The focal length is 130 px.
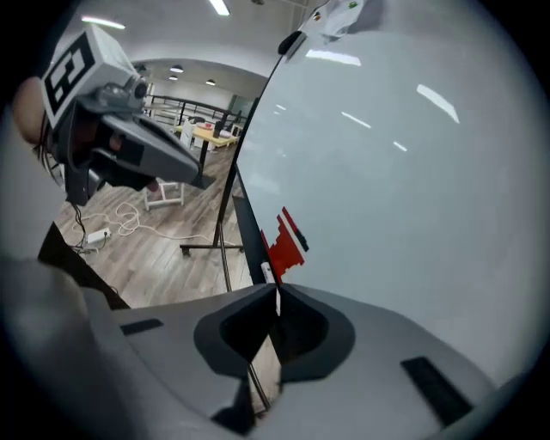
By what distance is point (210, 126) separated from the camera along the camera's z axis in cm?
147.1

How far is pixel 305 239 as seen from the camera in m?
0.188

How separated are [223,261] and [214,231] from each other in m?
0.681

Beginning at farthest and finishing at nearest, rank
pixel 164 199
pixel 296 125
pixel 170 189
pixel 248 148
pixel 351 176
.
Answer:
pixel 170 189
pixel 164 199
pixel 248 148
pixel 296 125
pixel 351 176

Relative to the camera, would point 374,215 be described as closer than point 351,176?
Yes

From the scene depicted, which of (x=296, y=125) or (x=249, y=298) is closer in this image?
(x=249, y=298)

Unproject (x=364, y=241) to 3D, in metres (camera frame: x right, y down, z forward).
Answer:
(0.090, 0.022, 0.115)

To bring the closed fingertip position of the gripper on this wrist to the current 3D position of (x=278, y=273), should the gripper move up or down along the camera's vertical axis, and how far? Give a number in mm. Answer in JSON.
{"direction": "down", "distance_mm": 51}

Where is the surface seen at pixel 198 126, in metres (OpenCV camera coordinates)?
(-1.034, -1.250, 1.371)

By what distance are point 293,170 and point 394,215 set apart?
0.567 ft

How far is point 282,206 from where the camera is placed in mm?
245

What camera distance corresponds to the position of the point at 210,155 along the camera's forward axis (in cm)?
262.8

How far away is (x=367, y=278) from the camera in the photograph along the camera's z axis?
0.107 metres

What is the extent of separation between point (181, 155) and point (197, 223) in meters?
1.362

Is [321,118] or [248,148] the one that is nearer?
[321,118]

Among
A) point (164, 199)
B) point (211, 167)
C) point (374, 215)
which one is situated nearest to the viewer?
point (374, 215)

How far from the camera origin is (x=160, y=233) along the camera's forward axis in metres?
0.956

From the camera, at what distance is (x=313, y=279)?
167 millimetres

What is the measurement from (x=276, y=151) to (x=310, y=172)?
0.137 meters

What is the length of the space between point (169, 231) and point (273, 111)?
1.288 m

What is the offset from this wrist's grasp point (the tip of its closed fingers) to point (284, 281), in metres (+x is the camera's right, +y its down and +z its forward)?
(0.023, 0.058, 0.114)

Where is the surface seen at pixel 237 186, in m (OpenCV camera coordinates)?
(-0.638, -0.562, 2.074)

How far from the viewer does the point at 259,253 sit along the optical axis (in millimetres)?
274

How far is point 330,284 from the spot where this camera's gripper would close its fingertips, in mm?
86

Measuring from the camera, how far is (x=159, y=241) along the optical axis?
90.5 cm

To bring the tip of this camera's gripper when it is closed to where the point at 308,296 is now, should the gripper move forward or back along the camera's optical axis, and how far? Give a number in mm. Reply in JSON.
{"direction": "back", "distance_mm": 26}

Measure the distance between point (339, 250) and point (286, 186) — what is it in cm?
14.9
